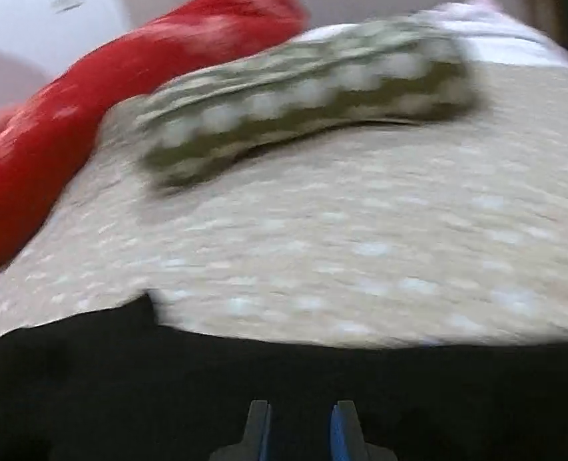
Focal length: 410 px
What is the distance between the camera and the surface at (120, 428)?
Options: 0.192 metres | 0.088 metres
0.192 metres

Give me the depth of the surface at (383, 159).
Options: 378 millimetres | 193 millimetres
378 millimetres

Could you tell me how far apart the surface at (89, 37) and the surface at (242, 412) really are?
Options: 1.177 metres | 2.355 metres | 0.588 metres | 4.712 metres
2.355 metres

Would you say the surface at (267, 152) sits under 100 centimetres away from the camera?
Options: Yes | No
Yes

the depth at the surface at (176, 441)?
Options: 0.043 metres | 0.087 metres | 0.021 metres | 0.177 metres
0.177 metres

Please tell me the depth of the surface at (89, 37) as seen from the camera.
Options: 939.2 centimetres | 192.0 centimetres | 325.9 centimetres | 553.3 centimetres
192.0 centimetres

